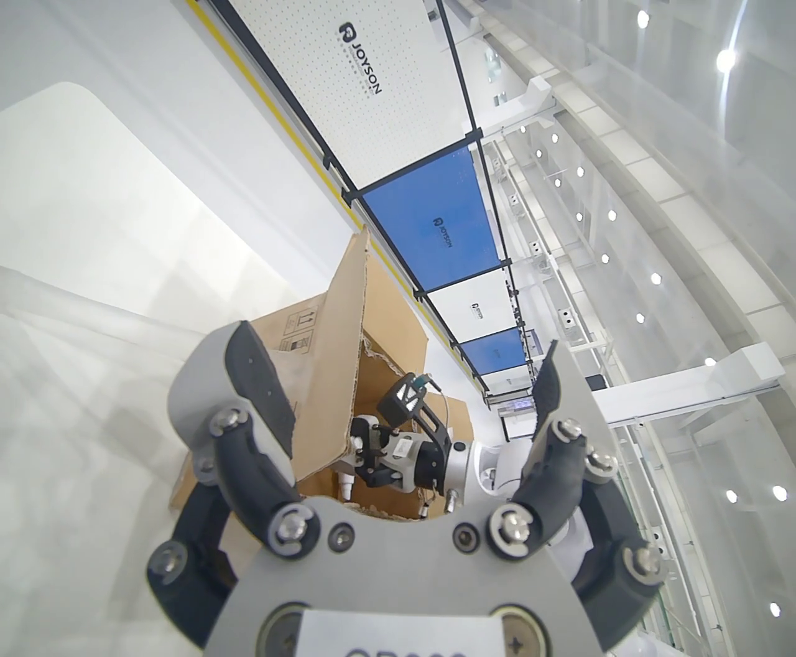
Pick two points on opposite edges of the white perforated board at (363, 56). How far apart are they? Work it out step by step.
Actual size ≈ 84.8 cm
Endpoints: (299, 101), (426, 14)
Size in pixels = √((426 - 299)² + (101 - 14)²) = 154 px
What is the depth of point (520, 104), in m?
5.20
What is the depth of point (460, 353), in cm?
412.1
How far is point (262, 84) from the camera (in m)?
1.66
